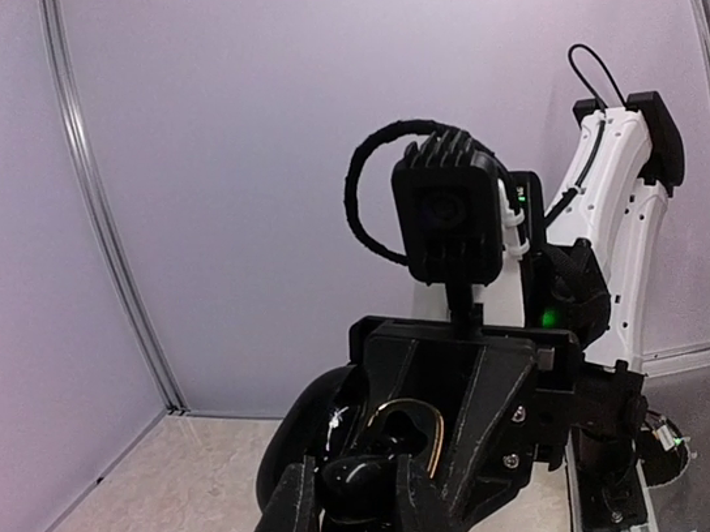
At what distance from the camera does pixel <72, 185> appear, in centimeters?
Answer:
I'd say 73.0 cm.
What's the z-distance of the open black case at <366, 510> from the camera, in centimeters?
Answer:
Its depth is about 8.4 cm.
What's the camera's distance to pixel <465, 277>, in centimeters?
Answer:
It's roughly 16.4 cm from the lens.
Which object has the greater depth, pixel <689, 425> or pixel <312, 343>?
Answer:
pixel <312, 343>
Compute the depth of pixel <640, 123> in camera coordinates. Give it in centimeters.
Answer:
About 35.1 cm from the camera.
